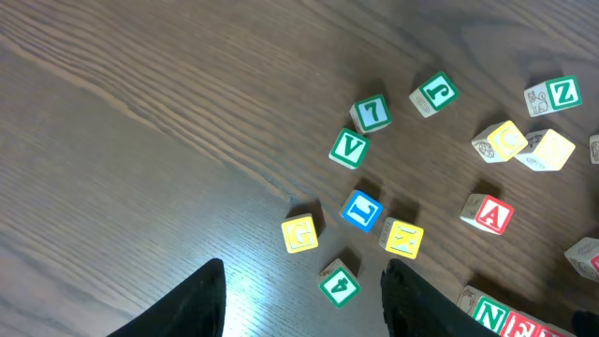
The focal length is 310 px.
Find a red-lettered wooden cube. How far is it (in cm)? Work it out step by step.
Location: (488, 213)
Endpoints: (479, 228), (494, 198)
Size in the image = √((494 − 479)² + (228 − 198)²) = 34 px
True size ≈ 3.2 cm
Depth = focal length × true size ÷ size in the image = 310 × 3.2 ÷ 34 = 29.2 cm
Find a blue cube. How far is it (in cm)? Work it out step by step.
Location: (360, 212)
Endpoints: (346, 201), (376, 220)
Size in the image = √((376 − 346)² + (220 − 201)²) = 36 px
True size ≈ 3.4 cm
Depth = focal length × true size ÷ size in the image = 310 × 3.4 ÷ 36 = 29.3 cm
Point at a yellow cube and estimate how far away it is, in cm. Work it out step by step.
Location: (300, 237)
Endpoints: (295, 217), (304, 250)
Size in the image = √((304 − 295)² + (250 − 217)²) = 34 px
True size ≈ 3.2 cm
Depth = focal length × true size ÷ size in the image = 310 × 3.2 ÷ 34 = 29.2 cm
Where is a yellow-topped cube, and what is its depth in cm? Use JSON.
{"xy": [498, 144], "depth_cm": 28.9}
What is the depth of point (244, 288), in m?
0.32
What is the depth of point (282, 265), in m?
0.32
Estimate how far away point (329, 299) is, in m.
0.29
